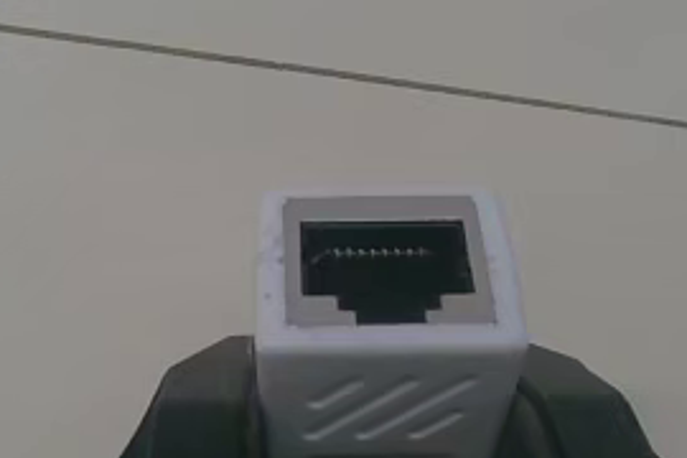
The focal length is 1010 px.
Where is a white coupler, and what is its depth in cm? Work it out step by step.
Position in the image: (385, 344)
Edges: (258, 381), (515, 381)
Size in pixels = 515 − 258 = 257 px
Physical size ≈ 2.0 cm
Distance = focal length × physical size / size in pixels = 1010 × 2.0 / 257 = 7.9 cm
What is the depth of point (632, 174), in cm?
13.6
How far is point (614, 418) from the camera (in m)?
0.075
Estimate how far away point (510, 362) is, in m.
0.077
